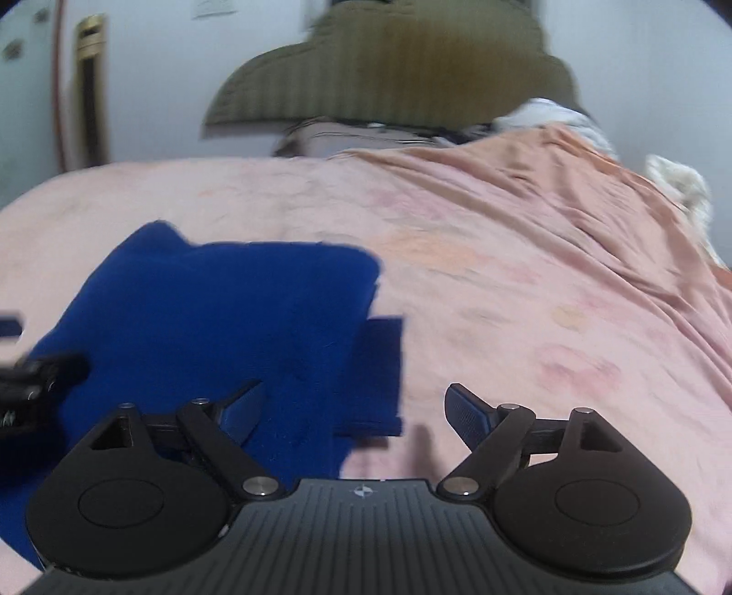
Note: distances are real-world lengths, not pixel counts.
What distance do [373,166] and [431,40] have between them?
41.54 inches

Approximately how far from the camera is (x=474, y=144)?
24.87 inches

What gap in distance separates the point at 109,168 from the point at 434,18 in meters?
1.320

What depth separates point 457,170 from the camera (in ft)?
1.708

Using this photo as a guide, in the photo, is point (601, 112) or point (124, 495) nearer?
point (124, 495)

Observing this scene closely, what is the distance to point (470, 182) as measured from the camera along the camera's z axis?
1.474ft

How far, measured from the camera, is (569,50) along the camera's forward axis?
3.798ft

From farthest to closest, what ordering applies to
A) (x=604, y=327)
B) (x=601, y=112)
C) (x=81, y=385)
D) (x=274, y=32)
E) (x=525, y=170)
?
(x=601, y=112)
(x=274, y=32)
(x=525, y=170)
(x=604, y=327)
(x=81, y=385)

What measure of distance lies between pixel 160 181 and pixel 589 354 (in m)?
0.612

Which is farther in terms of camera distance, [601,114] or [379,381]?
[601,114]

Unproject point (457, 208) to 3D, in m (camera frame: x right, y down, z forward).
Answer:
(0.124, -0.127, 0.419)

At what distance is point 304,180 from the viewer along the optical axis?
1.561ft

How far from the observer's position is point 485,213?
0.404 m

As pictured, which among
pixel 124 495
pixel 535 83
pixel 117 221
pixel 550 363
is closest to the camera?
pixel 124 495

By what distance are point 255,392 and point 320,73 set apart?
4.489 feet

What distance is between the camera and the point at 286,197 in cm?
41.4

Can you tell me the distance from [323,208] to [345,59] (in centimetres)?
109.8

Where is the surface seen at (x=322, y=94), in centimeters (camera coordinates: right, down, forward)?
(-15.9, -84.0, 116.1)

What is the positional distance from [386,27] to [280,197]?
116.3 centimetres

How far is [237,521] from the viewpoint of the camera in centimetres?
4.6

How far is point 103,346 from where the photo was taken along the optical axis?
0.162m

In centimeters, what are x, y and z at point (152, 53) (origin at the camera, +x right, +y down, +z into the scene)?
(-84.2, -101.2, 88.1)

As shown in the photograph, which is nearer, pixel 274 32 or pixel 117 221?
pixel 117 221
